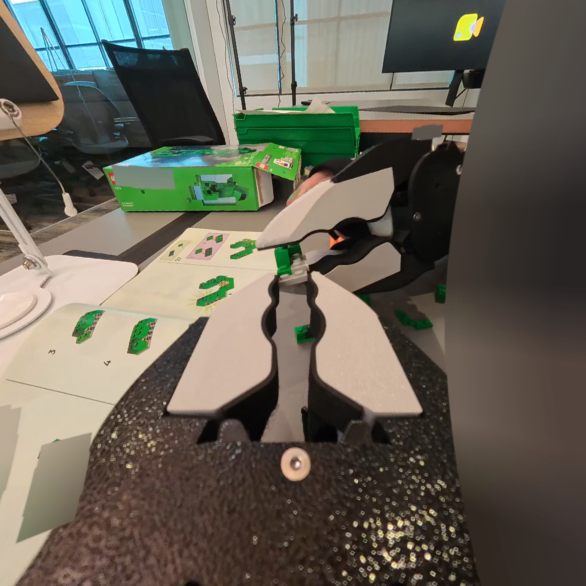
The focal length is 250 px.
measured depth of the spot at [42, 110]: 0.25 metres.
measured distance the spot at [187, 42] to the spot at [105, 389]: 4.72 metres.
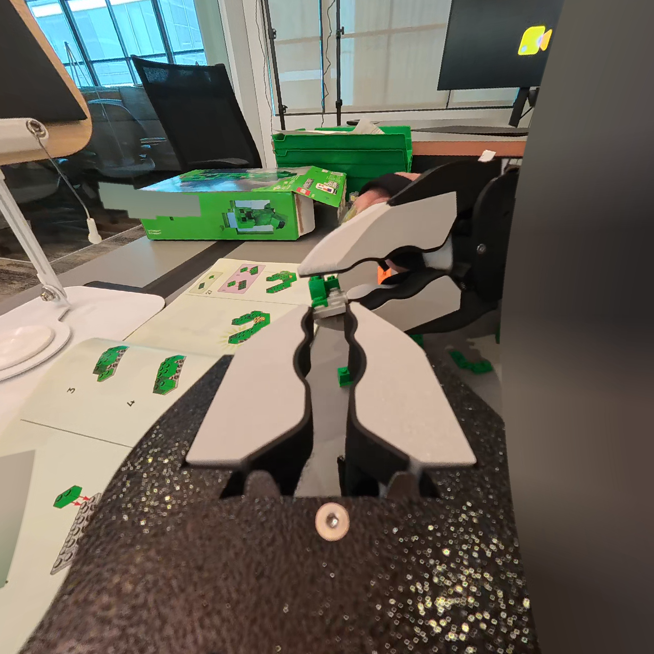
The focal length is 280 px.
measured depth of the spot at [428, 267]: 0.18 metres.
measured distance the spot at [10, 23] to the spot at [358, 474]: 0.43 metres.
